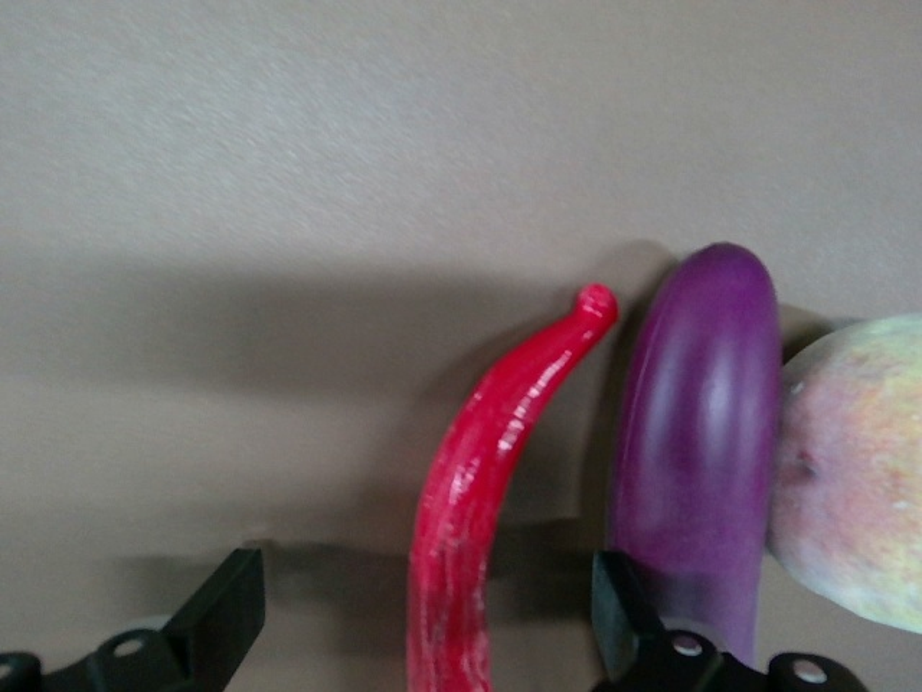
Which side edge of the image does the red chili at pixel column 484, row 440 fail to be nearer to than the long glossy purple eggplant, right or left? Right.
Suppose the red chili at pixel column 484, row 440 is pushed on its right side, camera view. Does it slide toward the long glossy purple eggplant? No.
